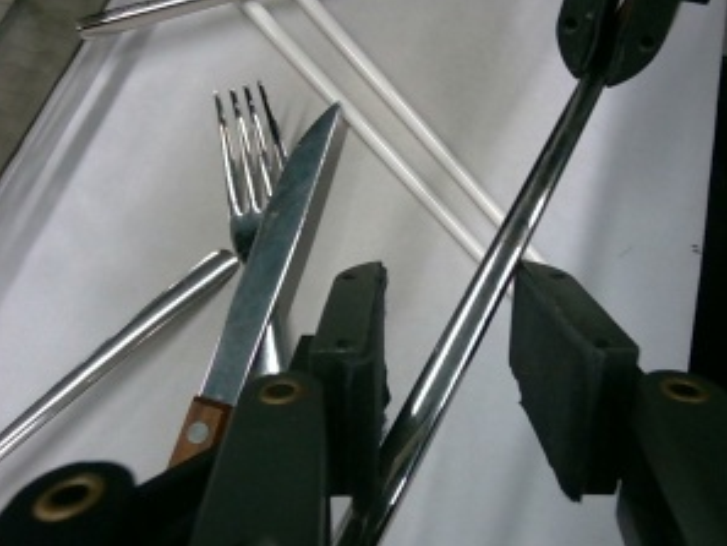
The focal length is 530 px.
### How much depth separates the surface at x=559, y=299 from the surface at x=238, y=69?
~12.8 centimeters.

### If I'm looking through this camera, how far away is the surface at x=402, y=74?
~19.9 centimeters.

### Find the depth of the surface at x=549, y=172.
~9.5 centimeters.

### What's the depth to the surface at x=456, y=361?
~8.9 centimeters.

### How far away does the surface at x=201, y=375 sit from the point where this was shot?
~17.0 centimeters.

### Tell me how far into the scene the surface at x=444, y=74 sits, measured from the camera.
~19.6 centimeters.

